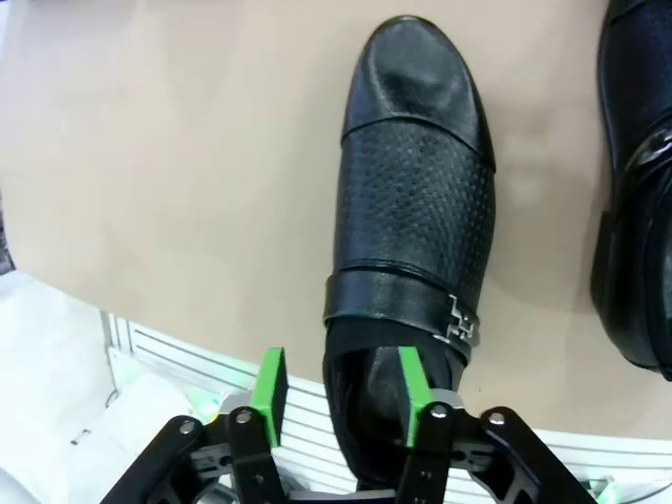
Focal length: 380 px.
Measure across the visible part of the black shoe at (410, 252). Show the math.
Physical span: about 7.8 cm
Edges: (335, 245), (486, 260)
Span in the image = sqrt((486 - 335)^2 + (260 - 245)^2) = 152 px
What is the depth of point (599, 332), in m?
0.22
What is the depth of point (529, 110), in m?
0.20
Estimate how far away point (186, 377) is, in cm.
53.8
